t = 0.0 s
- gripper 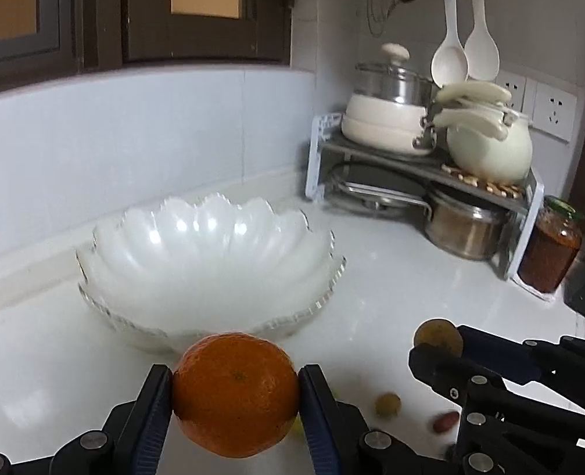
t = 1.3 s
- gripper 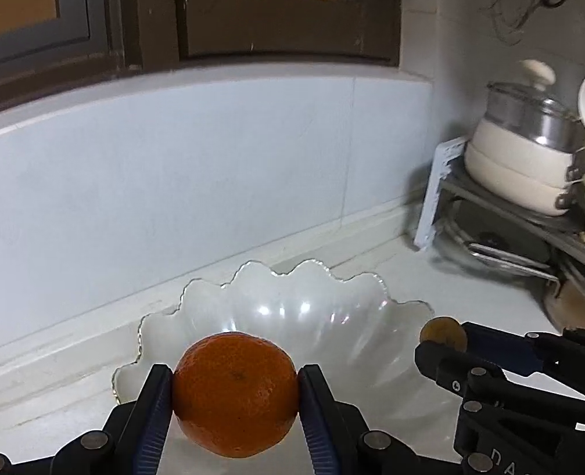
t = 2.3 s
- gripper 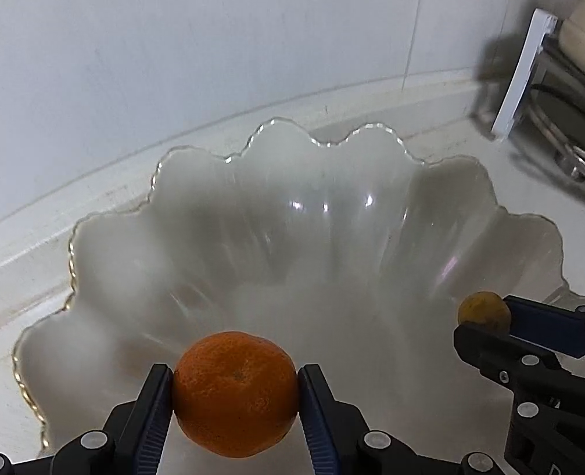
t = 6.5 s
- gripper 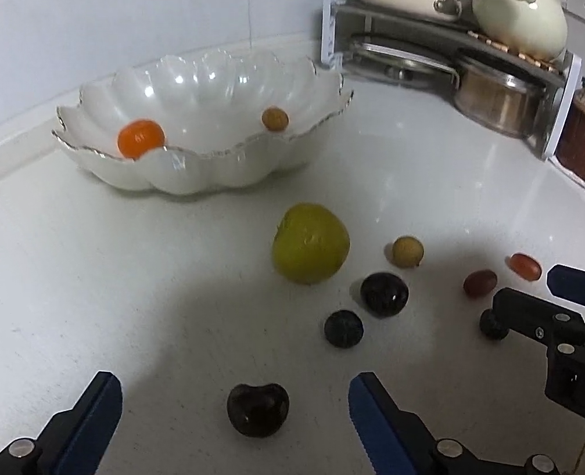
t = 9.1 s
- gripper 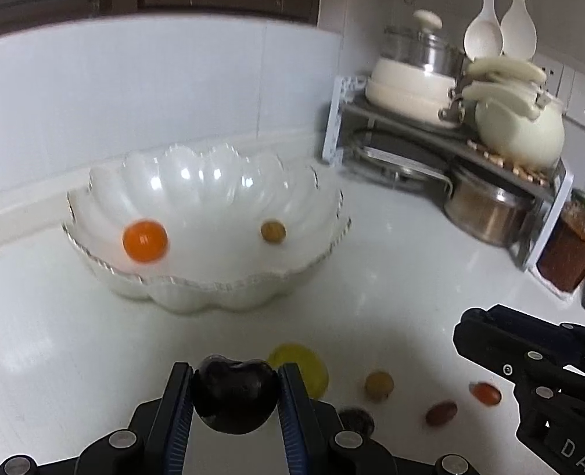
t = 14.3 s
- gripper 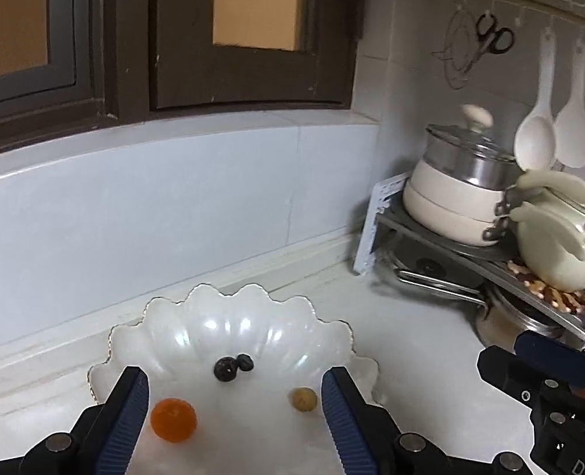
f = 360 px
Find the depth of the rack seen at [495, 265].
approx. 444 millimeters
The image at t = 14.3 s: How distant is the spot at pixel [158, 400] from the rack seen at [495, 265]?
approx. 460 millimeters
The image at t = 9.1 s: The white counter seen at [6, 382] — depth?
approx. 193 millimeters
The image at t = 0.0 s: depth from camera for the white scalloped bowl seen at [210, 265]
approx. 445 millimeters
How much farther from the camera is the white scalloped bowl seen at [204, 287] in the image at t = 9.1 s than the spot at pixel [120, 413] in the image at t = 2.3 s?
156 millimeters
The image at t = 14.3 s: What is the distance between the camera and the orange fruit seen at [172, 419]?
approx. 279 millimeters
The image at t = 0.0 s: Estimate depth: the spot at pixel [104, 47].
approx. 397 millimeters
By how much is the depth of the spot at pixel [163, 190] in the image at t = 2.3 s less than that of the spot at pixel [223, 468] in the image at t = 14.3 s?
101 millimeters
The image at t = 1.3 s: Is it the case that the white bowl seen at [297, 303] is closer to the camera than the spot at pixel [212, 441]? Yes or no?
no
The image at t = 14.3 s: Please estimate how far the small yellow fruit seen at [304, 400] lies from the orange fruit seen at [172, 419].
approx. 134 millimeters
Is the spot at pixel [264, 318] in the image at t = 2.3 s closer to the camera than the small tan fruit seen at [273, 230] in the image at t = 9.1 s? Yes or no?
yes
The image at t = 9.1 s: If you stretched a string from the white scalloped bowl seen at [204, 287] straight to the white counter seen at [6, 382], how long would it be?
approx. 180 millimeters
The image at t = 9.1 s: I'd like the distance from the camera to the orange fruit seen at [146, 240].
approx. 318 millimeters
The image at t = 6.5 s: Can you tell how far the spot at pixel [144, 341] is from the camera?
approx. 185 millimeters
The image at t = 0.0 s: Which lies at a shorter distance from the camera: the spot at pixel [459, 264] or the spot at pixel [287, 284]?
the spot at pixel [287, 284]
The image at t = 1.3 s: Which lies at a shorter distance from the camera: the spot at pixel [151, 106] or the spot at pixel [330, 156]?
the spot at pixel [151, 106]
